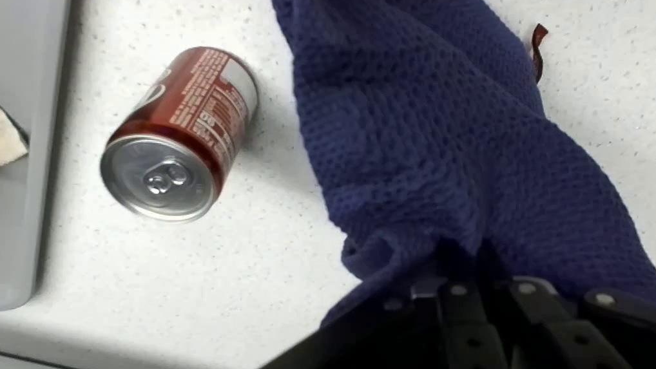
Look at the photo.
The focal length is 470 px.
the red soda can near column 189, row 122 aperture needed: 54 mm
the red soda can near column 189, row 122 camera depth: 226 mm
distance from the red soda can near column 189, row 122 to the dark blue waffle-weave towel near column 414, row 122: 134 mm
